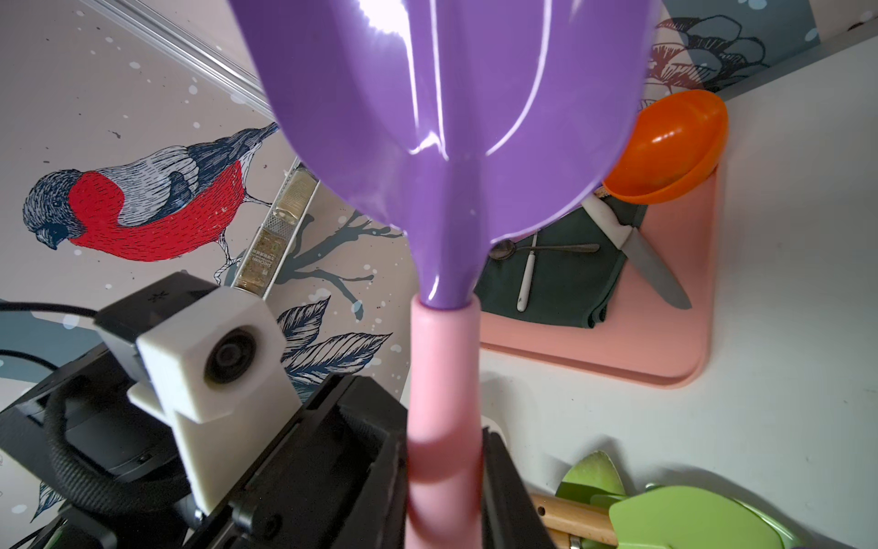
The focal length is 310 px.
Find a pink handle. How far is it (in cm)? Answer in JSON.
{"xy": [443, 523], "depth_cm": 7.8}
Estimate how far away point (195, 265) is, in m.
0.557
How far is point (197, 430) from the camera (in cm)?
10.3
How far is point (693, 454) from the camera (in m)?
0.244
